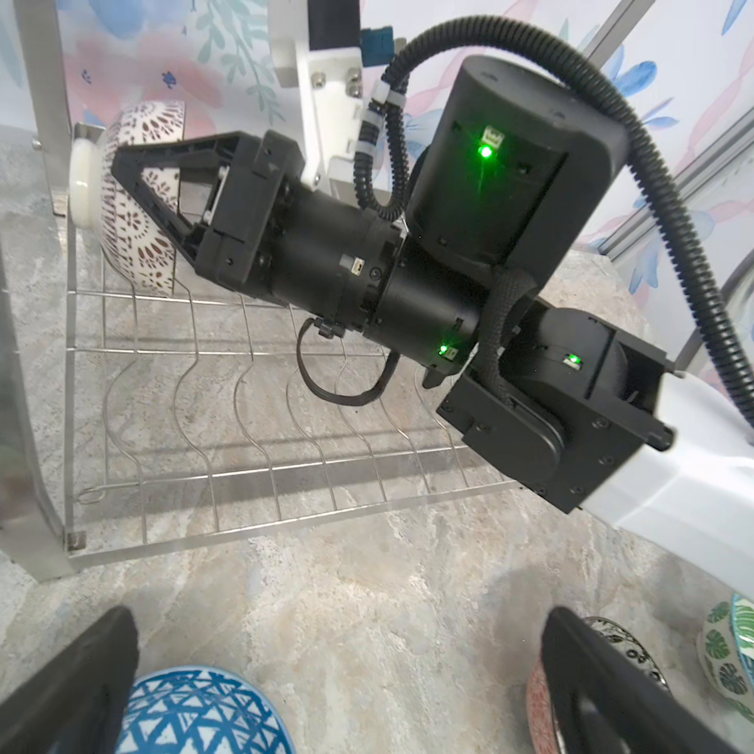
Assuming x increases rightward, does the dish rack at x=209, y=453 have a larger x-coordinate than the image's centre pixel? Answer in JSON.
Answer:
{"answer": "no"}
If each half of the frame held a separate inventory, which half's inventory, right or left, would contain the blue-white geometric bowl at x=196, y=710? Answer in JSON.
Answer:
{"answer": "left"}
